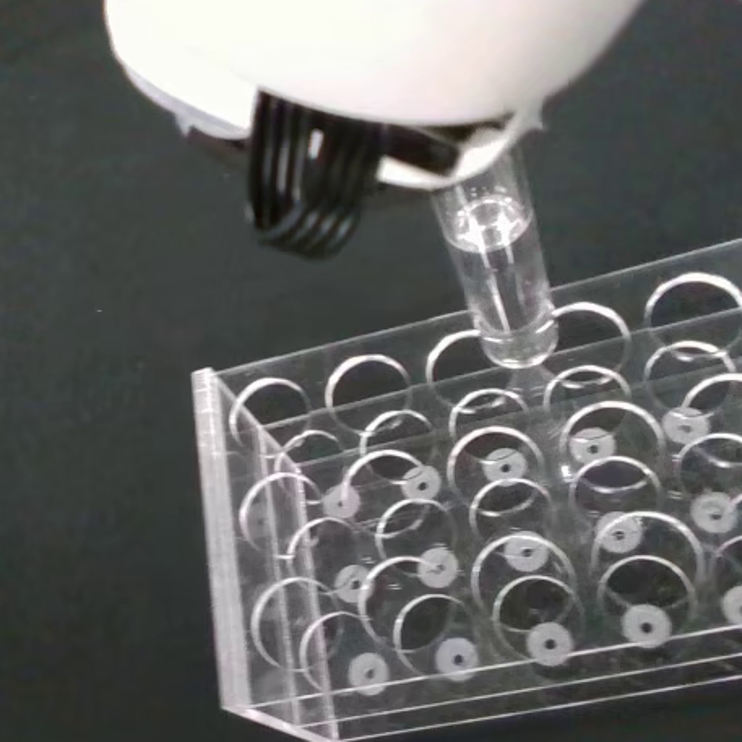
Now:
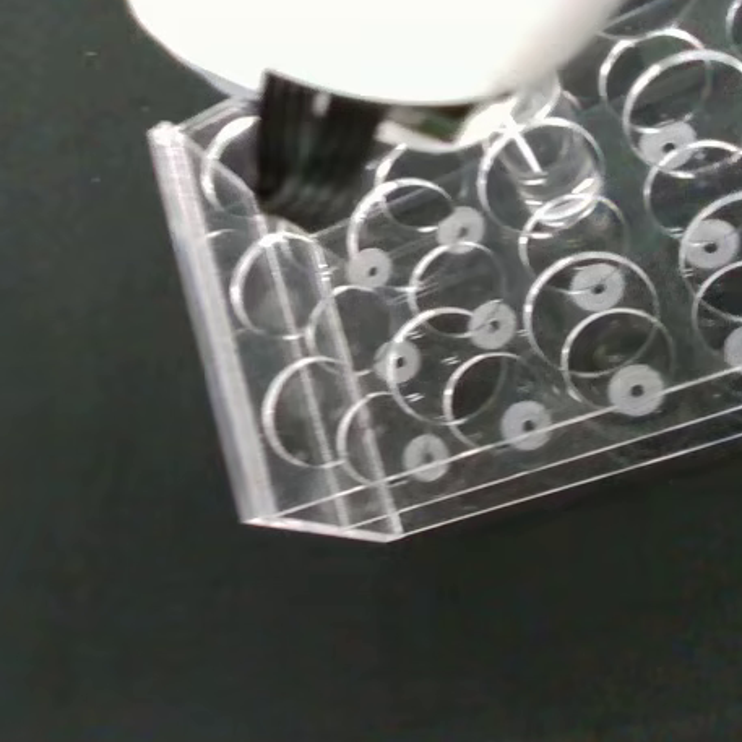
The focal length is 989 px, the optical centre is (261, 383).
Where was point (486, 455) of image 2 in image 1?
[421, 682]
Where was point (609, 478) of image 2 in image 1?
[519, 716]
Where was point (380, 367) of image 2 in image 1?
[341, 589]
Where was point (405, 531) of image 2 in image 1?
[340, 738]
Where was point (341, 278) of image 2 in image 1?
[320, 511]
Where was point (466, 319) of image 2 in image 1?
[420, 563]
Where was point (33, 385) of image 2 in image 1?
[28, 554]
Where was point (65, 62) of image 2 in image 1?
[110, 285]
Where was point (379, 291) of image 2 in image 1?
[348, 523]
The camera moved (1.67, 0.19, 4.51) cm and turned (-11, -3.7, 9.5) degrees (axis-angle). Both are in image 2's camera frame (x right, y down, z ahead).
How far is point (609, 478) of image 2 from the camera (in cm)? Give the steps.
Match in image 1: (519, 716)
Lens distortion: small
Without the rotation = (519, 716) rotated by (11, 3.7, -9.5) degrees = (612, 470)
Disparity in y = 470 - 478 = -8 px, too small to triangulate
Depth ≈ 21.6 cm
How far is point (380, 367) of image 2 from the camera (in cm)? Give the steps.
Match in image 1: (341, 589)
Lens distortion: small
Without the rotation = (341, 589) rotated by (11, 3.7, -9.5) degrees = (420, 377)
Disparity in x = 420 - 380 = 40 px
Pixels from centre = 420 - 261 = 159 px
Depth = (focal length · move right - pixels from centre · move ahead) / disparity = (989 · 1.67 - 159 · 4.51) / 40 = (1651.63 - 717.09) / 40 = 934.54 / 40 = 23.4 cm
